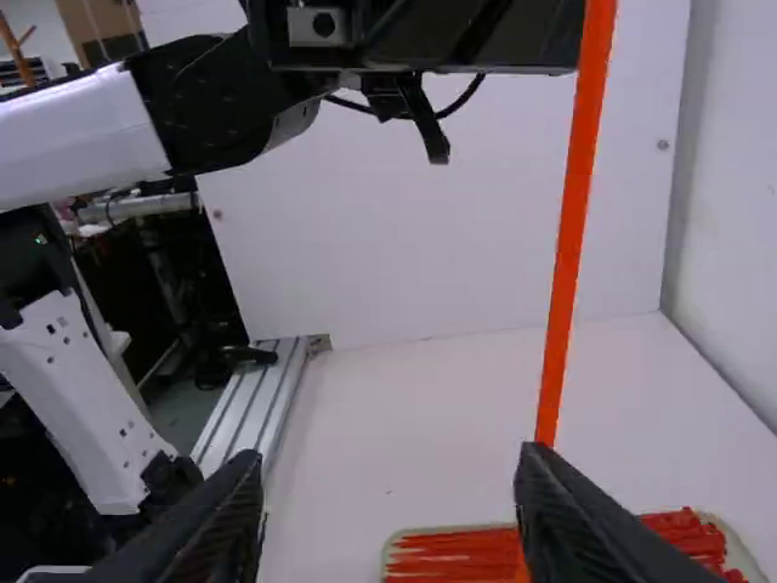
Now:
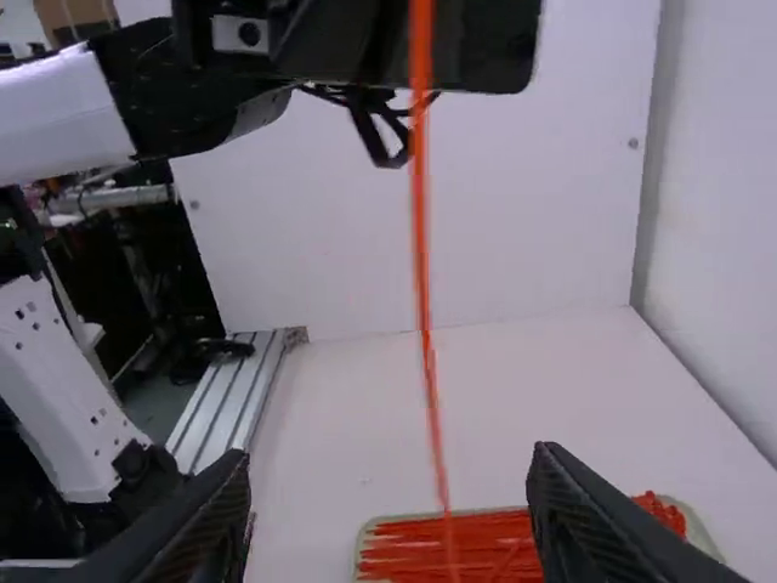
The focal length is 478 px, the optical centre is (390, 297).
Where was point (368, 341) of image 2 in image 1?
[391, 349]
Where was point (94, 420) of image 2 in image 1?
[122, 432]
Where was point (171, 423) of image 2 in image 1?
[196, 431]
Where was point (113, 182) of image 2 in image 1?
[139, 191]
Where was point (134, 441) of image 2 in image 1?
[161, 453]
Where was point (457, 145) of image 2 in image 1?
[479, 150]
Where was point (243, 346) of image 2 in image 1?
[266, 354]
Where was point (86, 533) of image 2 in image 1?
[117, 542]
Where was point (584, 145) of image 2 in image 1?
[611, 148]
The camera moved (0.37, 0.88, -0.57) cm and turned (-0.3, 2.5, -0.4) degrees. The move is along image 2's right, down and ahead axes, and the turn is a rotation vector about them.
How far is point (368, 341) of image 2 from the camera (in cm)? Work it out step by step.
Same point in image 1: (391, 349)
Lens distortion: small
Corrected for the turn = (391, 349) rotated by (0.3, -2.5, 0.4) degrees = (370, 346)
Parallax in y = 346 - 341 = 5 px, too small to triangulate
Depth by eye ~ 91.6 cm
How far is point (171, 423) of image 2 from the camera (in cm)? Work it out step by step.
Same point in image 1: (196, 431)
Lens distortion: small
Corrected for the turn = (196, 431) rotated by (0.3, -2.5, 0.4) degrees = (171, 429)
Parallax in y = 429 - 423 = 6 px, too small to triangulate
Depth by eye ~ 183.0 cm
